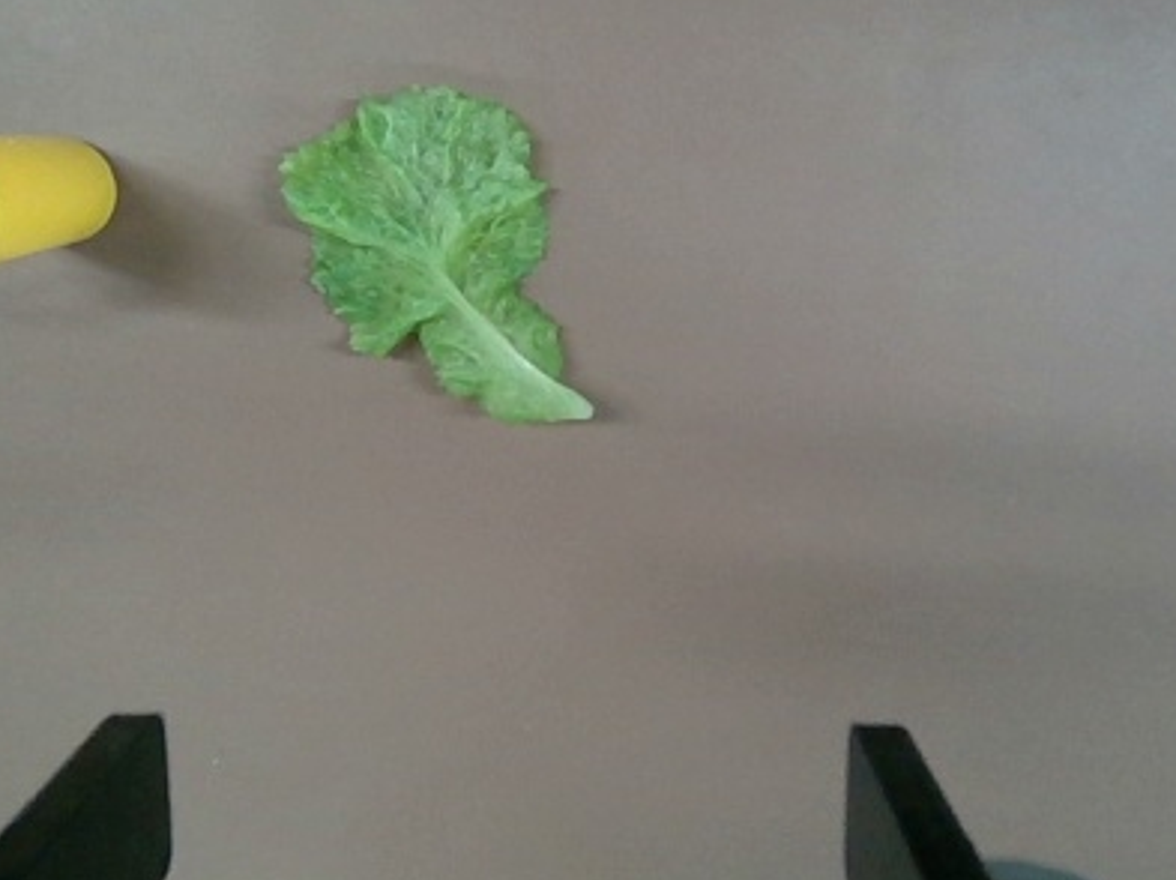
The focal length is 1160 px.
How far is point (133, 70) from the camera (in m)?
0.515
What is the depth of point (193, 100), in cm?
51.9
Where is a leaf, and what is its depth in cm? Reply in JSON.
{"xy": [417, 196], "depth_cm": 51.5}
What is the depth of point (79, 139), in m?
0.517
